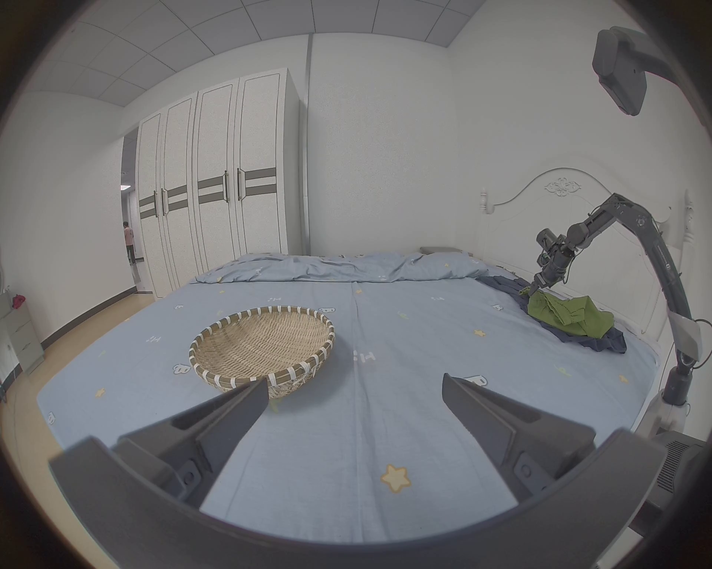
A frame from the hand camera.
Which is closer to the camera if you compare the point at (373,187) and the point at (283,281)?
point at (283,281)
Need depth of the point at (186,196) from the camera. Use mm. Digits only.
1145
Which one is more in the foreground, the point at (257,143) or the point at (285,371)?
point at (285,371)
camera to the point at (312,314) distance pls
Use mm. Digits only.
452
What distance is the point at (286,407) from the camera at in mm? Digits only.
270
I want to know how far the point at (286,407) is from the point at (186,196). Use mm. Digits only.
1773
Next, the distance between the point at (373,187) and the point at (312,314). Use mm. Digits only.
1656
